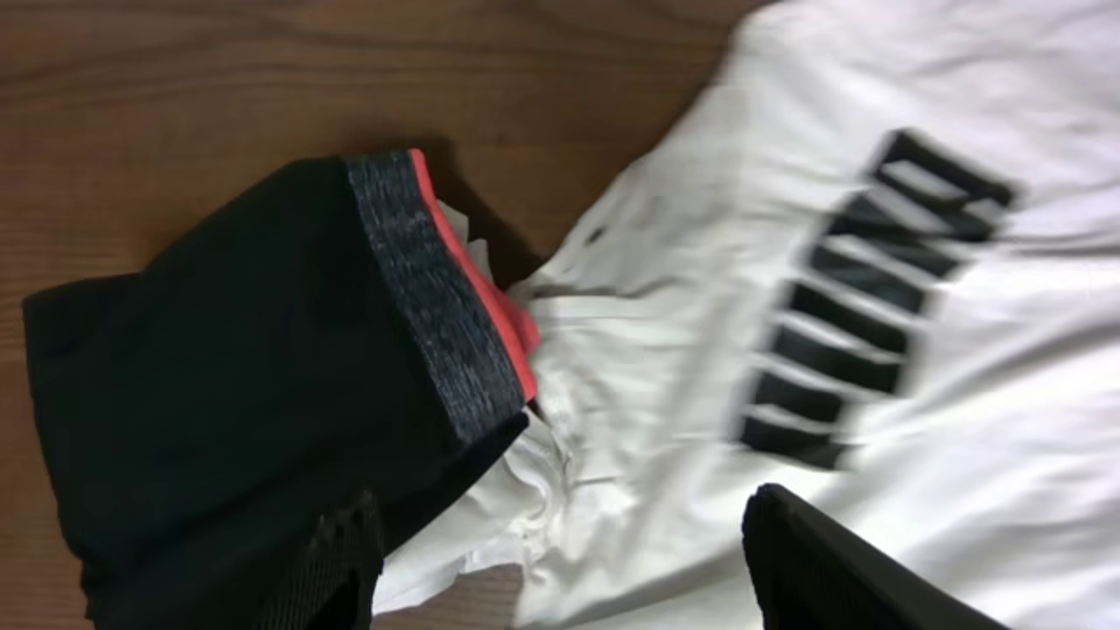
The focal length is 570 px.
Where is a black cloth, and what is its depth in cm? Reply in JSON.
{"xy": [242, 370], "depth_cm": 26.2}
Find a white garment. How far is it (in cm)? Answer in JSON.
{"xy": [977, 490], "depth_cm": 32.0}
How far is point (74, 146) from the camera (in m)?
0.410
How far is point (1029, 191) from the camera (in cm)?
34.4
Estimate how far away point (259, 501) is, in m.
0.243
